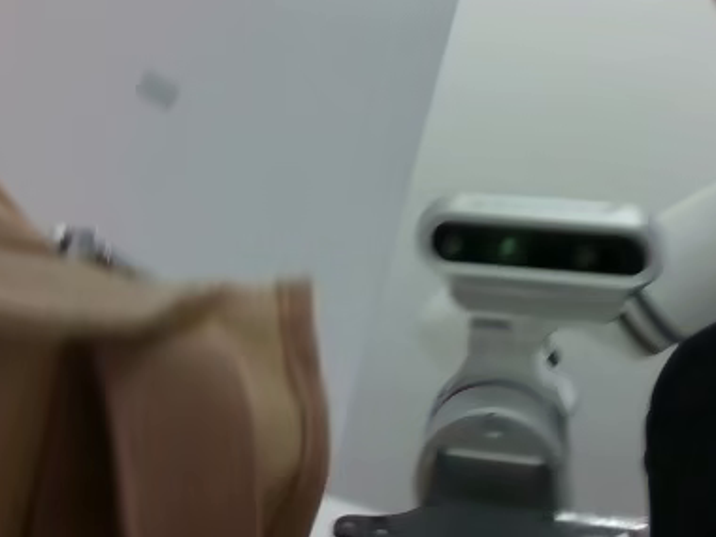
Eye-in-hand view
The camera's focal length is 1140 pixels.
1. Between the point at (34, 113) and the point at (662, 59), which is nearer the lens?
point at (34, 113)
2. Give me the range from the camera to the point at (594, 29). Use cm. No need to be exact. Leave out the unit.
200
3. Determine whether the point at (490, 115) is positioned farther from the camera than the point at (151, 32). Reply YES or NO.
YES
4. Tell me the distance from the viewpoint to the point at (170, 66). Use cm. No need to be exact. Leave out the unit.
87
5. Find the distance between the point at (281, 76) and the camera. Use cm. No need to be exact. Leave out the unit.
87
